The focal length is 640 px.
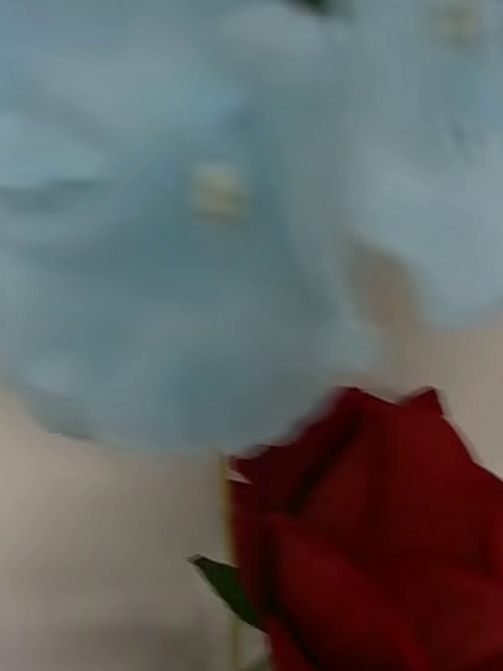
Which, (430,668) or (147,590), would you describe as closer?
(430,668)

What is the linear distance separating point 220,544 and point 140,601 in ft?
0.095

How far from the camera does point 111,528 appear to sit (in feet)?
0.587

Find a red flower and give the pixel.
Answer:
(389, 588)

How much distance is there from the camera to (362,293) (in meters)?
0.176

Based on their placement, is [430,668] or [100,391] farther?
[430,668]

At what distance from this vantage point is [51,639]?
185 mm

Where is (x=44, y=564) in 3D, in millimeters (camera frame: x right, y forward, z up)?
(-58, 177, -64)

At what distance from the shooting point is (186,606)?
192 millimetres

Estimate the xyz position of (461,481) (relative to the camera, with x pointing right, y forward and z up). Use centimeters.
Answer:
(4.3, 13.3, -3.0)

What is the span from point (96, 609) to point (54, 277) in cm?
15.3

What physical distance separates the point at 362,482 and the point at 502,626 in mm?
41

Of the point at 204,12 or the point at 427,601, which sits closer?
the point at 204,12

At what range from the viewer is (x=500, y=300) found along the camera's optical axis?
7.7 cm

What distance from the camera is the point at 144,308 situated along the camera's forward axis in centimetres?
6.1

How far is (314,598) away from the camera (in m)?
0.137

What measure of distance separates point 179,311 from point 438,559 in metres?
0.097

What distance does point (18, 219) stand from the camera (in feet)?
0.195
